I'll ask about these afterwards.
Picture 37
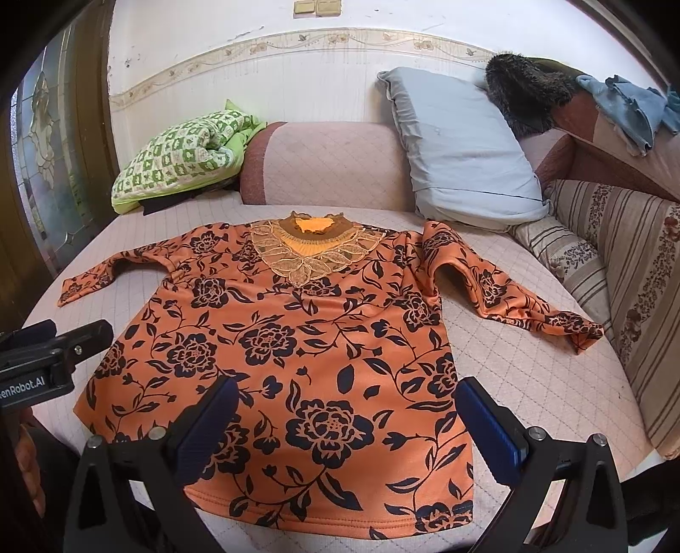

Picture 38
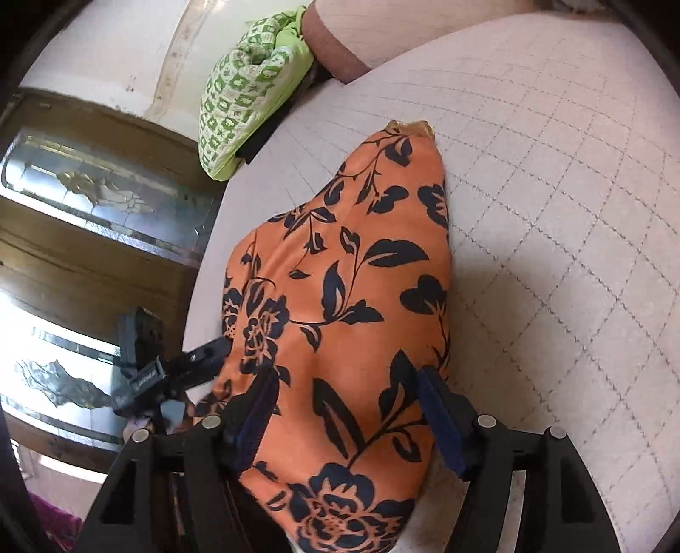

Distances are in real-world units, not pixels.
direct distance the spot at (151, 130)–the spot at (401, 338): 131.7 cm.
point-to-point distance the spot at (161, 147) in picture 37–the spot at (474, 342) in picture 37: 84.8 cm.
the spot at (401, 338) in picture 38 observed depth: 12.1 cm.
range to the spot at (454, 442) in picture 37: 21.7 cm.
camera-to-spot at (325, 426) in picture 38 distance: 11.9 cm.
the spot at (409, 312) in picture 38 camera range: 12.6 cm.
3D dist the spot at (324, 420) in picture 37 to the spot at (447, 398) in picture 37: 13.6 cm.
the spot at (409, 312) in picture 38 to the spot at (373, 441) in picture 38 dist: 6.5 cm.
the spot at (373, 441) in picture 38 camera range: 11.0 cm.
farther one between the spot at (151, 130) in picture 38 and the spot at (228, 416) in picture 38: The spot at (151, 130) in picture 38.
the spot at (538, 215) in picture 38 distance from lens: 12.6 cm.
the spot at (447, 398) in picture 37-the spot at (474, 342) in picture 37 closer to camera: The spot at (447, 398) in picture 37.
